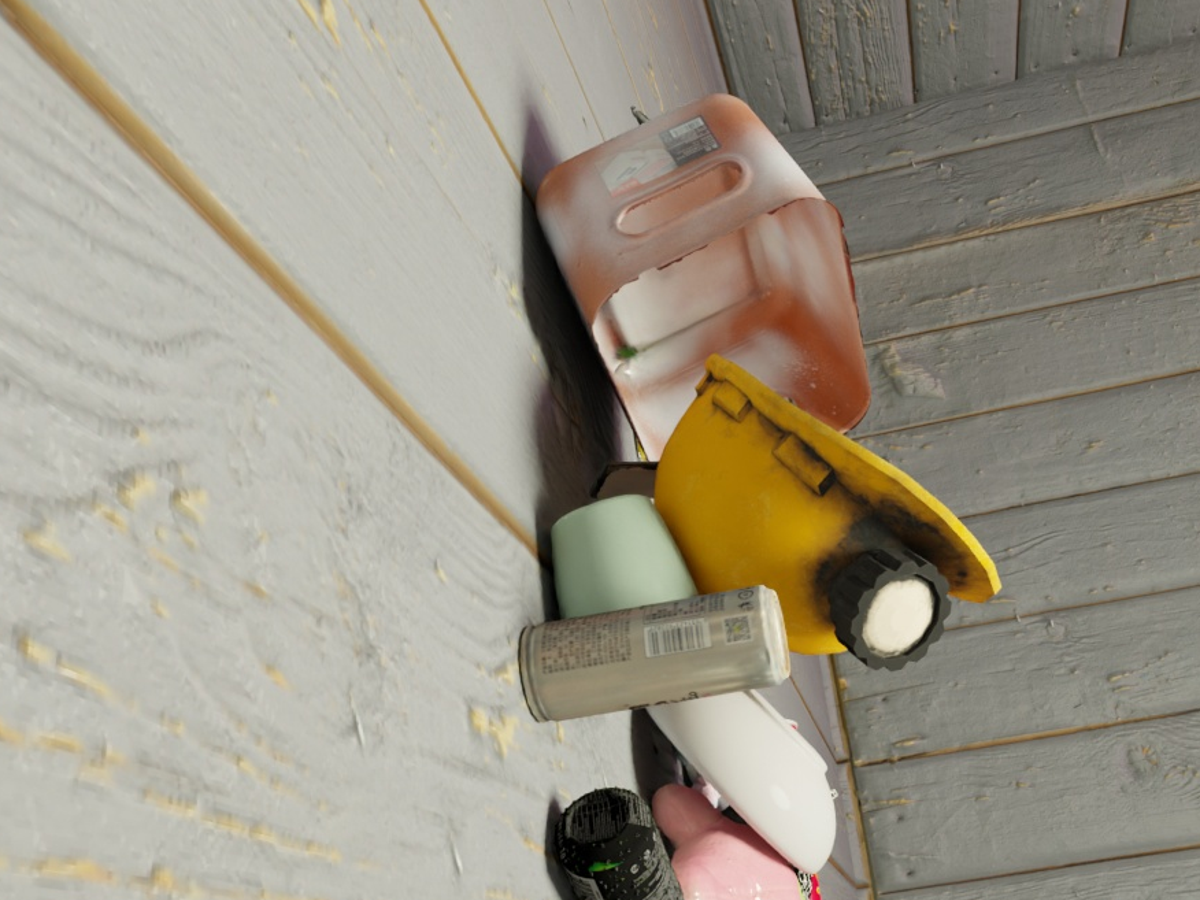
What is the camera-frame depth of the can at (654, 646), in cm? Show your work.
Opposite edges: (518, 676), (785, 632)
Physical size across the view ~ 14.3 cm
Size in pixels = sqrt((785 - 518)**2 + (676 - 632)**2) = 271 px
Focal length ~ 1260 px
Depth = focal length * physical size / size in pixels = 1260 * 14.3 / 271 = 66.5 cm
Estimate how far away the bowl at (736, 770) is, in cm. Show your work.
Opposite edges: (671, 703), (817, 873)
Physical size across the view ~ 16.5 cm
Size in pixels = sqrt((817 - 671)**2 + (873 - 703)**2) = 224 px
Depth = focal length * physical size / size in pixels = 1260 * 16.5 / 224 = 92.8 cm
